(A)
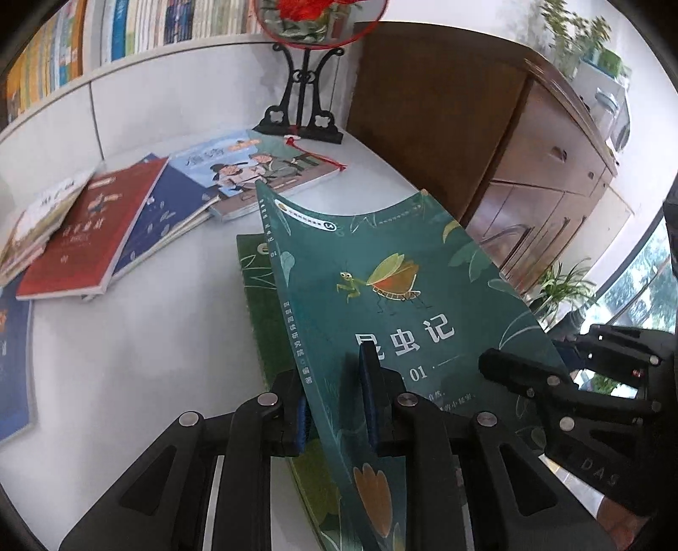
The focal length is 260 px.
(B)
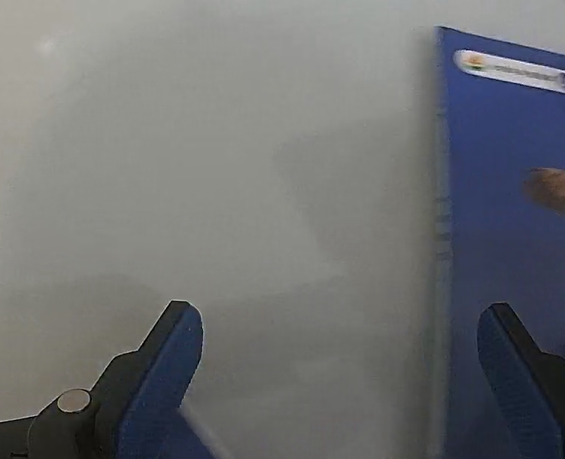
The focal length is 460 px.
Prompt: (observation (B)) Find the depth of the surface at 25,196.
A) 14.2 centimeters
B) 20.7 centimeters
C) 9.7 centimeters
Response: A

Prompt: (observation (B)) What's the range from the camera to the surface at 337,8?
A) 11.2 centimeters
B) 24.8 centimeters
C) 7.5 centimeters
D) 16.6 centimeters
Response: D

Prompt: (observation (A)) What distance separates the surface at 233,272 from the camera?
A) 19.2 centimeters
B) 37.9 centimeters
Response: A

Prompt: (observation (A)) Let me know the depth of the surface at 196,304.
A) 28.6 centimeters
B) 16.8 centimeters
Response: B

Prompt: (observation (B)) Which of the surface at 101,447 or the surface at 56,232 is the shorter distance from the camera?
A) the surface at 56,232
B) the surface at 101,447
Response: B

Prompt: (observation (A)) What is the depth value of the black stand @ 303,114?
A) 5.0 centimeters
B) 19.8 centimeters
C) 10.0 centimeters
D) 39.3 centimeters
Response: D

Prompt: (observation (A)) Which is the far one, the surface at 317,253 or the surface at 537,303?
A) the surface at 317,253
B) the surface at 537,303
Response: B

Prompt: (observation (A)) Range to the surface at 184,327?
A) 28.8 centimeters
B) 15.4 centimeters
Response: B

